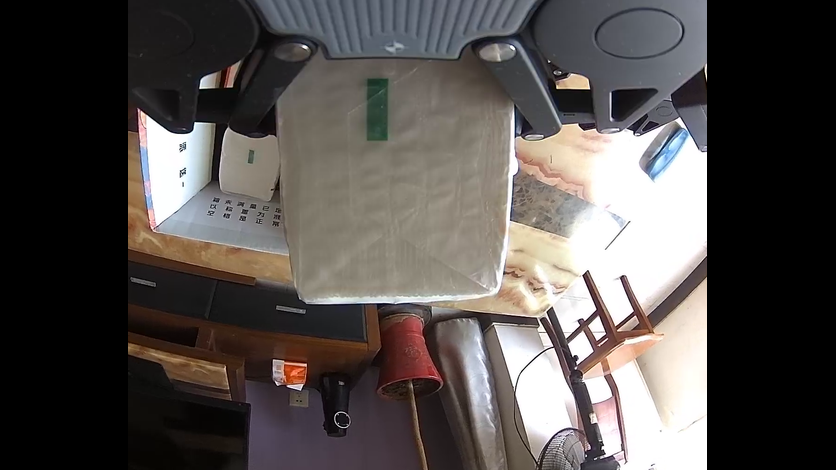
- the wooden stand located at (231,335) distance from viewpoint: 102 centimetres
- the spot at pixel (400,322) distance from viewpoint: 135 centimetres
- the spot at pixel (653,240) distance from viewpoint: 153 centimetres
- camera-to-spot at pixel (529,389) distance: 131 centimetres
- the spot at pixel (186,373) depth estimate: 92 centimetres
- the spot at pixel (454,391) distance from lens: 133 centimetres
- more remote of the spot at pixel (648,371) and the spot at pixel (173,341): The spot at pixel (648,371)
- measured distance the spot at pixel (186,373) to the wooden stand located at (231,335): 22 centimetres
